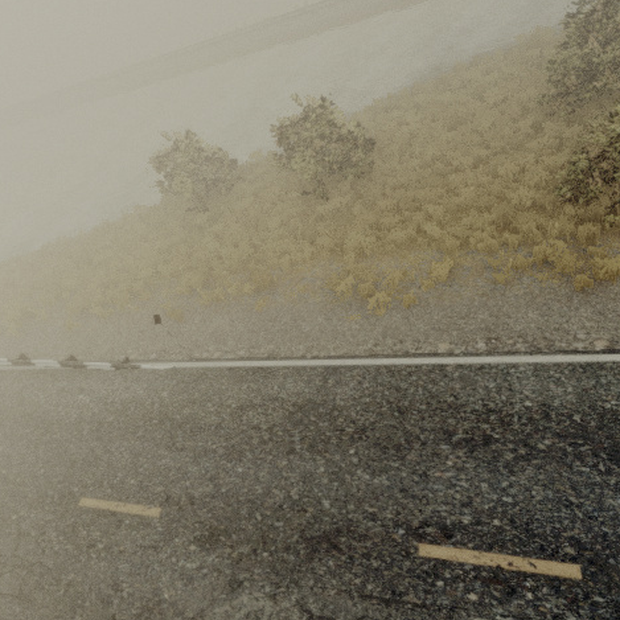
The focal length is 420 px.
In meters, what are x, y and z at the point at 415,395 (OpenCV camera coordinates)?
(2.16, 1.73, 8.96)

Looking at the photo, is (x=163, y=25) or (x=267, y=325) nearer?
(x=267, y=325)

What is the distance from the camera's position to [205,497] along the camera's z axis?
8.88 meters

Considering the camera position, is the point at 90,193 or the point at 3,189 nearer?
the point at 90,193

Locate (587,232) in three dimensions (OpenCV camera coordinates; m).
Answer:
(6.61, -1.90, 10.19)

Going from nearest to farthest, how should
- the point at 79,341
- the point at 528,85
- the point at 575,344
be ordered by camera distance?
the point at 575,344, the point at 79,341, the point at 528,85

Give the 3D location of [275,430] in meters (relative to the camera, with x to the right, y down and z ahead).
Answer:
(-0.76, 2.58, 9.40)

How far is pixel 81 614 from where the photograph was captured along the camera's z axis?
8227 millimetres

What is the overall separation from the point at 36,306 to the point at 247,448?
480 inches

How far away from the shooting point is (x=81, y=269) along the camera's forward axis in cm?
1707

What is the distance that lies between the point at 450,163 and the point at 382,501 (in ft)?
36.3

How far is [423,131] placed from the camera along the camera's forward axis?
50.3ft

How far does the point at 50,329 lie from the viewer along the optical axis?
49.3ft

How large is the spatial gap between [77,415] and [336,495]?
25.0ft

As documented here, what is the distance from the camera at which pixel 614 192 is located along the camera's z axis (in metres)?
11.0

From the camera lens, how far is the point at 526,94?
49.9ft

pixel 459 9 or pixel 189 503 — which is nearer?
pixel 189 503

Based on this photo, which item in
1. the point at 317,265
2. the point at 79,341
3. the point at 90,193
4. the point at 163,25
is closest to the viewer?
the point at 317,265

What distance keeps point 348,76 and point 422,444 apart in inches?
835

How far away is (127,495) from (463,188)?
12.1 m

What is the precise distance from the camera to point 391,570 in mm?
7148

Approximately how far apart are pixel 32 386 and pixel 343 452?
10.2 meters
